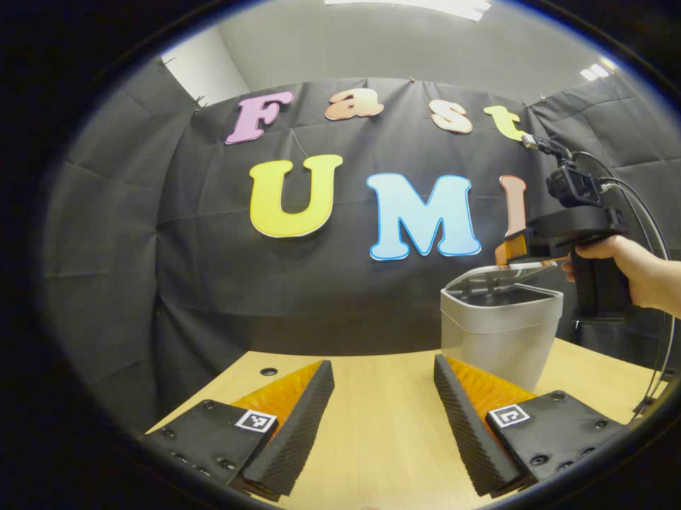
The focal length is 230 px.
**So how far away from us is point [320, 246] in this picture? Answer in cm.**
Point [320, 246] sits about 77.4 cm away.

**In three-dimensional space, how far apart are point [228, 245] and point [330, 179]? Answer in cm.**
~47.6 cm

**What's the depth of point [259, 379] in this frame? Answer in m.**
0.570 m from the camera.

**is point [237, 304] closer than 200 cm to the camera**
Yes

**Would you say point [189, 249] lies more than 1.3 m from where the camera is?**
No

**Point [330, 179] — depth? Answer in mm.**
791 mm or so.

